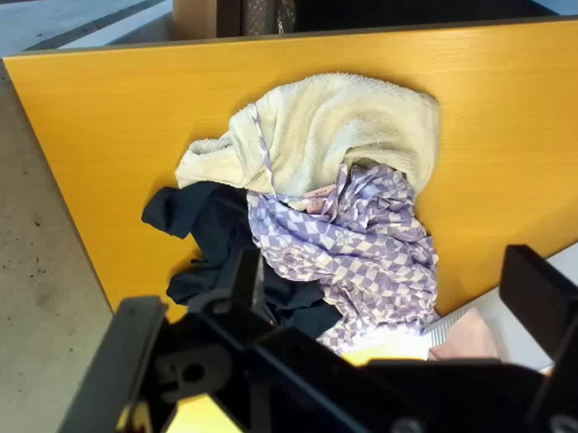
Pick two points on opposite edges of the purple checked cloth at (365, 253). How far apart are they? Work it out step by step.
Real span ≈ 20.4 cm
Endpoints: (284, 277), (429, 236)
Span in the image = √((429 - 284)² + (277 - 236)²) = 151 px
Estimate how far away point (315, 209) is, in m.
0.541
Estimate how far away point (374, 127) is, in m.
0.513
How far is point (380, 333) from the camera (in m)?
0.708
